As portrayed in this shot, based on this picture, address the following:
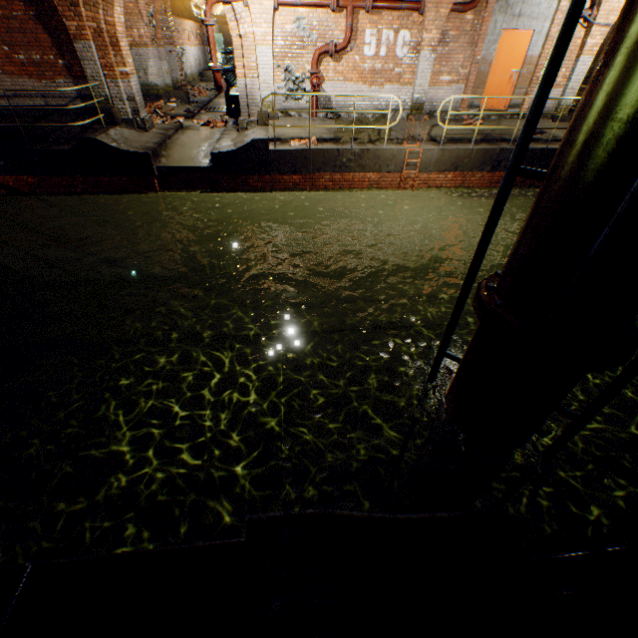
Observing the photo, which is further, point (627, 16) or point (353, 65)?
point (353, 65)

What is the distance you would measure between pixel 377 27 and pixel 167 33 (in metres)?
11.8

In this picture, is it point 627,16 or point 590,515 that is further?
point 590,515

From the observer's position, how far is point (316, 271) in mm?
12141

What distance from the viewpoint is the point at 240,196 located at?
10.1m

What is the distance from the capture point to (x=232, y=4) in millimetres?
8867

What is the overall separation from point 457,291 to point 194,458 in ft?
34.4

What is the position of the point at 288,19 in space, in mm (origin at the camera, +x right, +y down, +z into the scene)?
(-875, -8620, 9180)

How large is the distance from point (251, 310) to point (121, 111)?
24.4ft

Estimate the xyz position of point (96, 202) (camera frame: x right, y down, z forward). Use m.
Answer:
(-6.79, -3.54, 9.72)

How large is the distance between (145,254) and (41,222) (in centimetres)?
296

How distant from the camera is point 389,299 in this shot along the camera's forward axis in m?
11.9

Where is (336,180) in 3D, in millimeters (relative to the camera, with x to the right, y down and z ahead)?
(550, -4352, 10055)

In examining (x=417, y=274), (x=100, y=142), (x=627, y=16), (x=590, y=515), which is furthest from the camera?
(x=417, y=274)

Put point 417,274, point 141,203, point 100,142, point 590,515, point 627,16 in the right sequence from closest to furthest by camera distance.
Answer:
1. point 627,16
2. point 590,515
3. point 100,142
4. point 141,203
5. point 417,274

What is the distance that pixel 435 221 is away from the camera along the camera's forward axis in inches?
446

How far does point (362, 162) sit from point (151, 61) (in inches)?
428

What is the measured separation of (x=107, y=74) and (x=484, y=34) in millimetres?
11436

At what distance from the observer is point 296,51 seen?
9.65 metres

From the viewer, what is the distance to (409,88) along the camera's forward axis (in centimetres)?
1056

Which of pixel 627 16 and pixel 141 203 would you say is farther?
pixel 141 203

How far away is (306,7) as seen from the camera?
29.7 feet

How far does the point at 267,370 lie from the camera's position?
963 cm
